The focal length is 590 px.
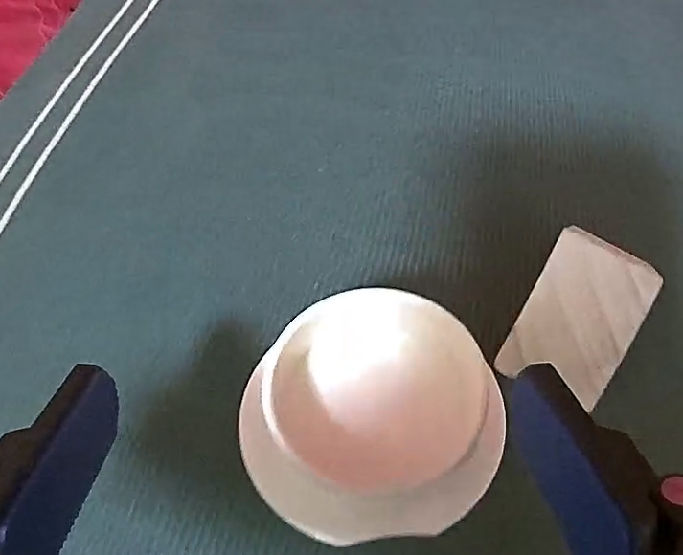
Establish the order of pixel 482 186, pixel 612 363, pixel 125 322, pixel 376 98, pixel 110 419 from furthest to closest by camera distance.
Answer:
pixel 376 98
pixel 482 186
pixel 125 322
pixel 612 363
pixel 110 419

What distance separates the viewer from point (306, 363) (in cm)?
11.9

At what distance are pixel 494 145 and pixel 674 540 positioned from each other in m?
0.158

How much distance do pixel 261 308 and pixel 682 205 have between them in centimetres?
14.8

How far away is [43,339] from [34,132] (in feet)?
0.329

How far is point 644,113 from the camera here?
21.1 centimetres

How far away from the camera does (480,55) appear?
0.233m

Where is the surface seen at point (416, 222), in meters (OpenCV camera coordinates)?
(0.023, -0.017, 0.182)

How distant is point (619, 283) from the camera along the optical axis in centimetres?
13.5

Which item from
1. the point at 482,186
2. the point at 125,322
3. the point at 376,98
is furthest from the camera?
the point at 376,98

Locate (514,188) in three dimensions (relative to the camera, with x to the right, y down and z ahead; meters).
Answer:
(0.058, -0.029, 0.190)

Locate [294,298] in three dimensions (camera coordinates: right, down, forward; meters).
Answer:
(-0.013, 0.006, 0.168)

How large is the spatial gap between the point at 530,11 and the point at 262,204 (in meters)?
0.169

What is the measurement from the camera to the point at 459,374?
0.118 metres

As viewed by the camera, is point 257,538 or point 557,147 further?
point 557,147

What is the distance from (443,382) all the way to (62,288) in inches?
4.74

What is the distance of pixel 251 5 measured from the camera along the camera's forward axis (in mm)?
260

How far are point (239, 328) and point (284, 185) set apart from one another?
55 millimetres

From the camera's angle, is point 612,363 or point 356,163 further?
point 356,163

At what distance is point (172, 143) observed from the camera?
0.676ft

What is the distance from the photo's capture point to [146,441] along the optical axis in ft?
0.469

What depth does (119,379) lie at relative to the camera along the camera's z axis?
0.153m
